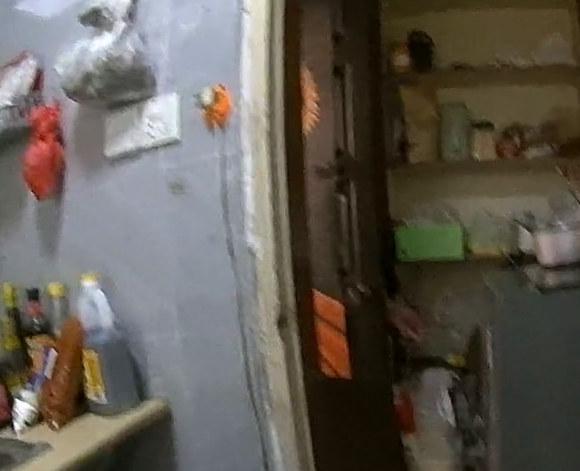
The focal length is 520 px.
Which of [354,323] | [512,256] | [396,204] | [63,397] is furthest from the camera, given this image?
[396,204]

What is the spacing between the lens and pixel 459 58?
2004 millimetres

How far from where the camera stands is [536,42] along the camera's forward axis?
188.3 centimetres

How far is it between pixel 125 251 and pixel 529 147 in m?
1.572

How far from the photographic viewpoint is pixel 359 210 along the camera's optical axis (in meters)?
1.625

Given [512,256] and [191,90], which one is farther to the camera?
[512,256]

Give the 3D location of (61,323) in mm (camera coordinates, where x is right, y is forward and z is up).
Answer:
(-490, 1009, -147)

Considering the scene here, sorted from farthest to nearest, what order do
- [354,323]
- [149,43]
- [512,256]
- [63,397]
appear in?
[512,256]
[354,323]
[149,43]
[63,397]

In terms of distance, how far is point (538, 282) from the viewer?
1.089m

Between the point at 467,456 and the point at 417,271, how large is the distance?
0.749 metres

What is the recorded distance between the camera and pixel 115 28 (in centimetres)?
87.9

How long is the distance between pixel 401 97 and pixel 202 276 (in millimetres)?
1424

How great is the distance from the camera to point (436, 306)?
1.951 meters

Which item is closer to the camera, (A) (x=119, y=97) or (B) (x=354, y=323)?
(A) (x=119, y=97)

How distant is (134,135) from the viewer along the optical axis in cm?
93.0

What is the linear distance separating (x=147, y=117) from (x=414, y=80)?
1.405m

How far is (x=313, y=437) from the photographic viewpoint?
2.919 ft

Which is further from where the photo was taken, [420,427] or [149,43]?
[420,427]

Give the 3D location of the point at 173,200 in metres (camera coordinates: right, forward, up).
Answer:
(-0.207, 0.906, 0.069)

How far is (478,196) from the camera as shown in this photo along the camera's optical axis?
1.986 meters

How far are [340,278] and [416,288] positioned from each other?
0.494 meters

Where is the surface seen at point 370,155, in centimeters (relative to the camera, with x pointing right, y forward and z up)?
(24.4, 164.0, 26.0)

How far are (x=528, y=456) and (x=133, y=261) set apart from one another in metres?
0.948
